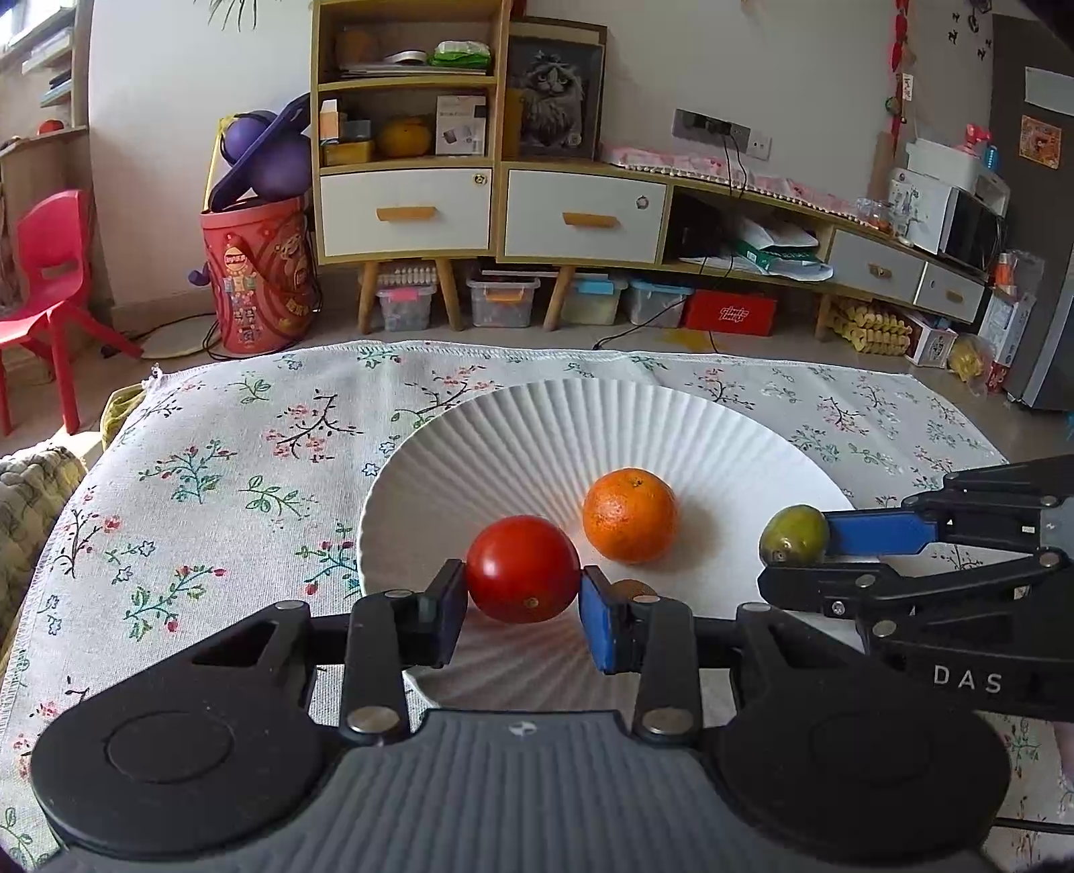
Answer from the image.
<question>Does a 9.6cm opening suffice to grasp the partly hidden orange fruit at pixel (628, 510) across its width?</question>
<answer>yes</answer>
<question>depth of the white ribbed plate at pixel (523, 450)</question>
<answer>Around 23.7cm.</answer>
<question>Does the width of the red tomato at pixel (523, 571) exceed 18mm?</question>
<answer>yes</answer>
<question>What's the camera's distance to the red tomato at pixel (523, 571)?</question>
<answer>It's 14.0cm away.</answer>
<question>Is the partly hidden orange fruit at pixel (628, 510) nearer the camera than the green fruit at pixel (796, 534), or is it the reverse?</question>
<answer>The green fruit, I think.</answer>
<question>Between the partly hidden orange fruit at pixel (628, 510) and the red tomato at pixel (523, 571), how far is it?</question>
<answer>I'd say 7.1cm.</answer>
